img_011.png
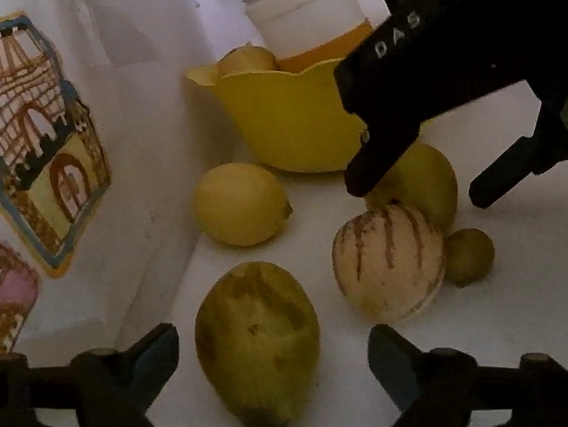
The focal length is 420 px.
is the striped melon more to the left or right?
right
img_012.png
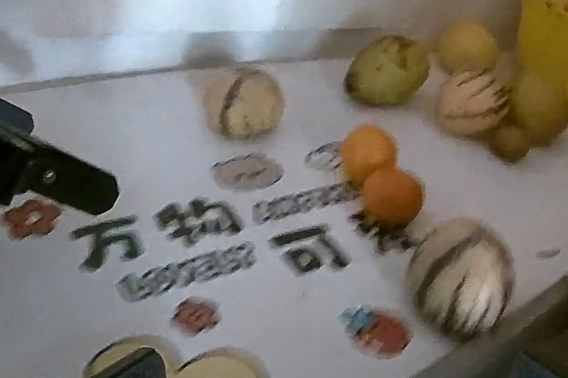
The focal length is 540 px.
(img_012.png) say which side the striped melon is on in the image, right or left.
right
